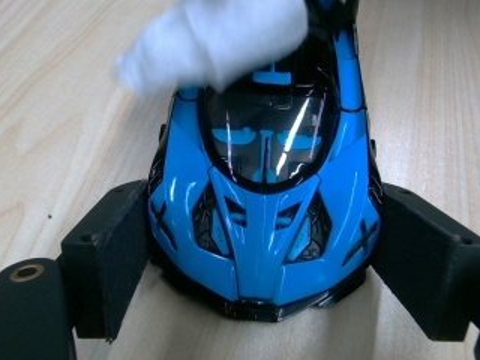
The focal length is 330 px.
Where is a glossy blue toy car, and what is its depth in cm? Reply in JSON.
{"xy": [266, 191], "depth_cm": 7.7}
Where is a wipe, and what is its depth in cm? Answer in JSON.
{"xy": [213, 39], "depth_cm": 7.5}
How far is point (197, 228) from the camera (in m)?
0.076
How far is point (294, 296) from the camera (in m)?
0.071
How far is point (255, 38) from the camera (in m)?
0.076
